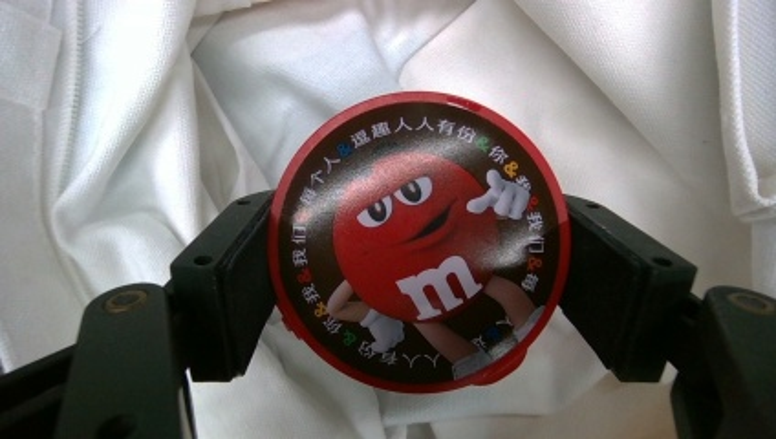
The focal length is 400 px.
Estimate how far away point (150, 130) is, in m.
0.13
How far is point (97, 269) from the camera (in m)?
0.13
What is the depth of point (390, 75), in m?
0.16
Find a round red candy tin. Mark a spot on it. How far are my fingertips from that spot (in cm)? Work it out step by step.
Where the fingertips would meet: pixel (422, 246), depth ≈ 11.4 cm
Round red candy tin: pixel (421, 242), depth ≈ 8.5 cm
Forward = object depth − fingertip depth = 8.5 − 11.4 = -2.9 cm
Right of the fingertips ≈ -0.2 cm
Down from the fingertips ≈ -0.3 cm
Total distance = √(forward² + right² + down²) = √((-2.9)² + (-0.2)² + (-0.3)²) = 2.9 cm
